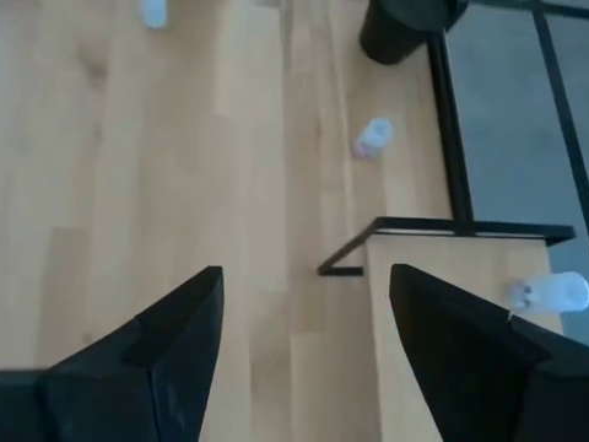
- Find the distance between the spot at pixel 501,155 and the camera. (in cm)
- 171.5 centimetres
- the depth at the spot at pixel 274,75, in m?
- 0.569 metres
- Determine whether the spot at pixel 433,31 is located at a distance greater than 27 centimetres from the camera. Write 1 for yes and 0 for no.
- 1
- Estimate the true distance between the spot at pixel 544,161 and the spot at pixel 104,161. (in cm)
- 183.7 centimetres
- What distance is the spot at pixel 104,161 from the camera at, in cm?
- 47.6 centimetres
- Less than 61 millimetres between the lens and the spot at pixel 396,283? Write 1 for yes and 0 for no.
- 0
